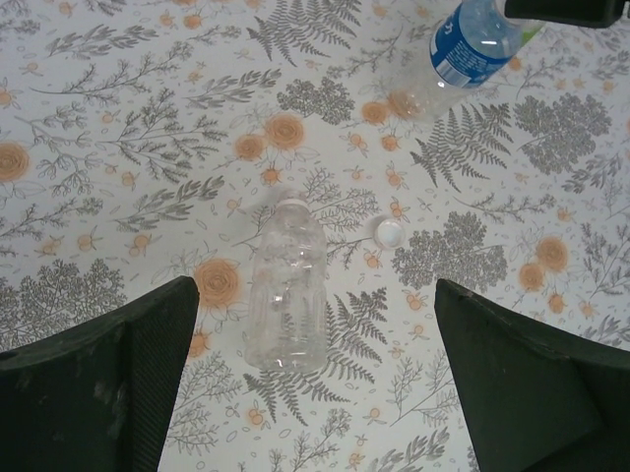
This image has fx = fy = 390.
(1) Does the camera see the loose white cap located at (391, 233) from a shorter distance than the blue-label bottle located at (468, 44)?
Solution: nope
